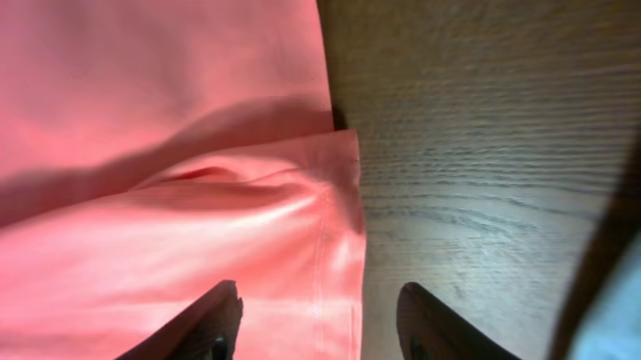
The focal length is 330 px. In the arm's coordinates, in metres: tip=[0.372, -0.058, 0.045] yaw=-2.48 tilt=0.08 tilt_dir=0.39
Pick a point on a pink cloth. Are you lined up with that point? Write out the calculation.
Pink cloth: at (178, 164)
Spot straight below the gripper: (326, 219)
Gap right in the picture ≈ -0.063 m
Gap up in the picture ≈ 0.020 m
Picture right, in the arm's axes = (cos(yaw), sin(yaw)) = (cos(-2.48), sin(-2.48)) = (-0.789, -0.614)
Picture up, in the arm's axes = (-sin(yaw), cos(yaw)) = (0.614, -0.789)
Move = gap right × picture right + gap up × picture up = -0.063 × (-0.789, -0.614) + 0.020 × (0.614, -0.789) = (0.062, 0.023) m
New position = tip + move = (0.372, -0.058) + (0.062, 0.023) = (0.434, -0.035) m
Length of the move = √(0.062² + 0.023²) = 0.066 m
Lined up (within 0.02 m)? 0.066 ≥ 0.02, so no
